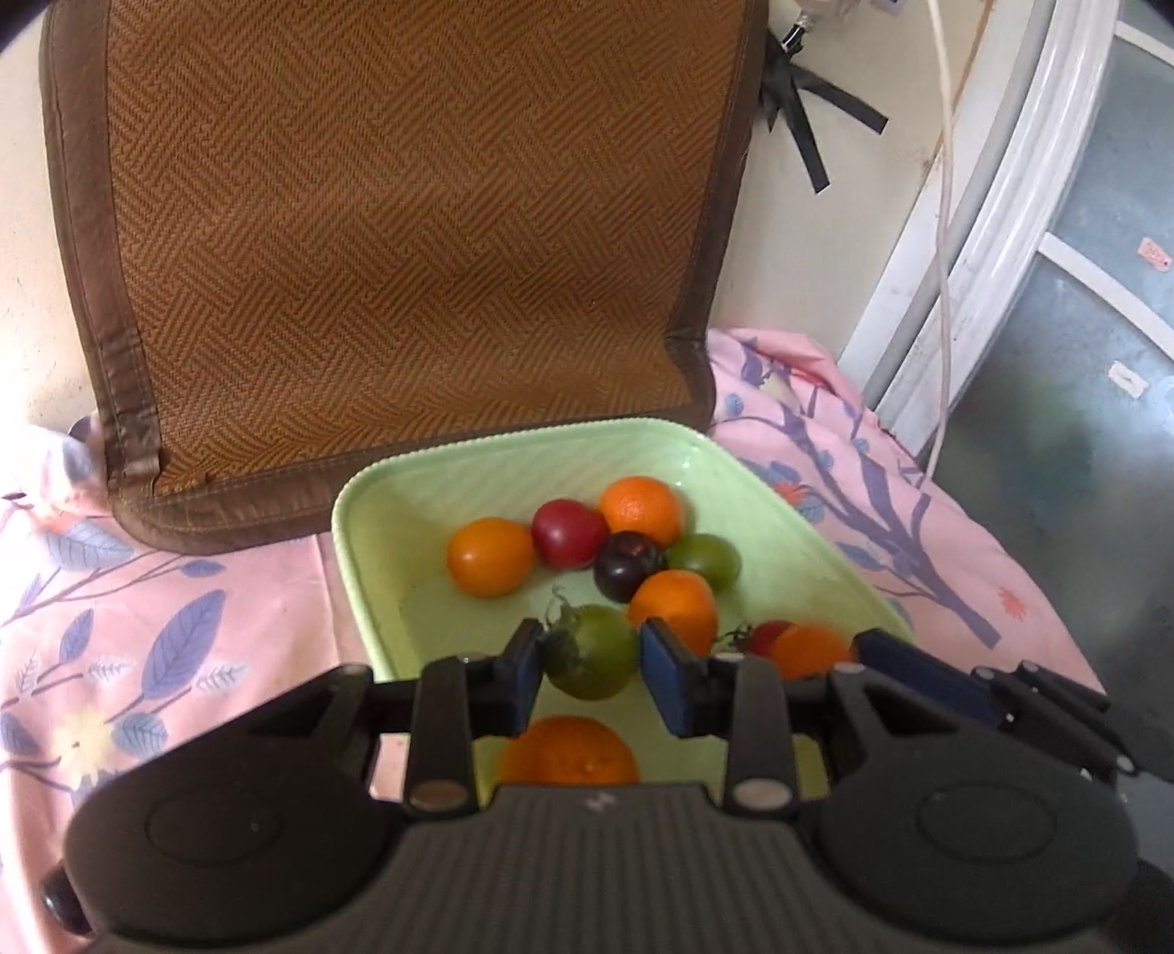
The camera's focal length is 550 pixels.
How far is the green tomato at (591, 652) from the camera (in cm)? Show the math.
True size: about 2.6 cm
Endpoints: (591, 604), (591, 700)
Size in pixels = 700 - 604 = 96 px
Distance = focal length * true size / size in pixels = 550 * 2.6 / 96 = 14.9 cm
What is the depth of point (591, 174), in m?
0.254
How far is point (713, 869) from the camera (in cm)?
4.7
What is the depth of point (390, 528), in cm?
18.7
